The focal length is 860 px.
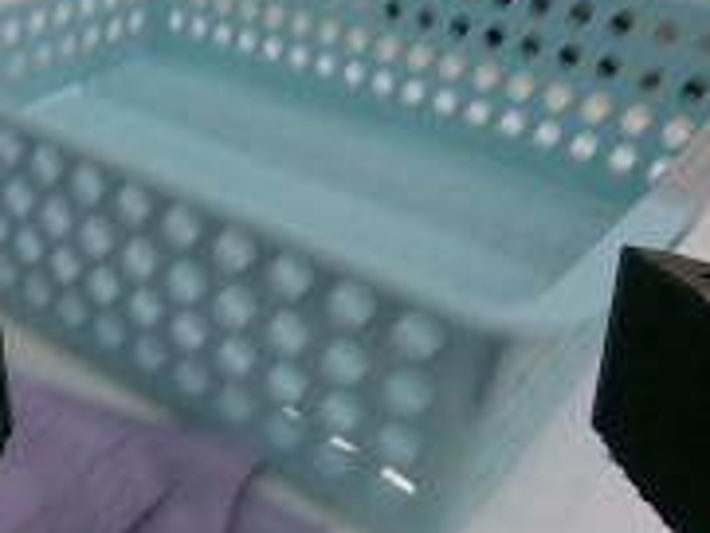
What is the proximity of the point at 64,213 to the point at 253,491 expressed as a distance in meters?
0.088

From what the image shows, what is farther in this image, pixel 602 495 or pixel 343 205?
pixel 343 205

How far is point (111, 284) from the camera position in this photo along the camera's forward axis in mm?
222

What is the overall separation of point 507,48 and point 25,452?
9.43 inches

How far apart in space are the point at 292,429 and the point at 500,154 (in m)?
0.198

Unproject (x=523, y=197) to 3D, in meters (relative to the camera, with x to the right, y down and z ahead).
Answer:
(0.064, -0.026, 0.351)

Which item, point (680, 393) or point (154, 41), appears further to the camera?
point (154, 41)

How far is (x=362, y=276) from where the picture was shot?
16.4 centimetres

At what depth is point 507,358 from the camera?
157mm

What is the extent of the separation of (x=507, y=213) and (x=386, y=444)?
0.565ft

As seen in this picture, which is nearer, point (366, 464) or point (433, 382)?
point (433, 382)

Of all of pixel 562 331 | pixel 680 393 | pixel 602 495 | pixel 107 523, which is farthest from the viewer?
pixel 602 495

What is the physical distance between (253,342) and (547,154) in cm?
19.9

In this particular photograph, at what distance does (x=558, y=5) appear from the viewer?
1.091ft

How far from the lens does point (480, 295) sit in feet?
0.975

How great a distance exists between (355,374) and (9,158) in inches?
4.22

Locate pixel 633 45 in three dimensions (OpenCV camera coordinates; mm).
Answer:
(96, -77, 324)

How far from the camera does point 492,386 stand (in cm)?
16.3

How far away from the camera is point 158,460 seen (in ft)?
0.700

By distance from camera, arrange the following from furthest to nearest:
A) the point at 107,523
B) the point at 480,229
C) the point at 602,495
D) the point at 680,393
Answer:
the point at 480,229 → the point at 602,495 → the point at 107,523 → the point at 680,393

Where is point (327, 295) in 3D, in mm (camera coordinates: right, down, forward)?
(-6, 6, 172)

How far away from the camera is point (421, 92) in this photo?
0.382m

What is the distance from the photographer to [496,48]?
35.2cm
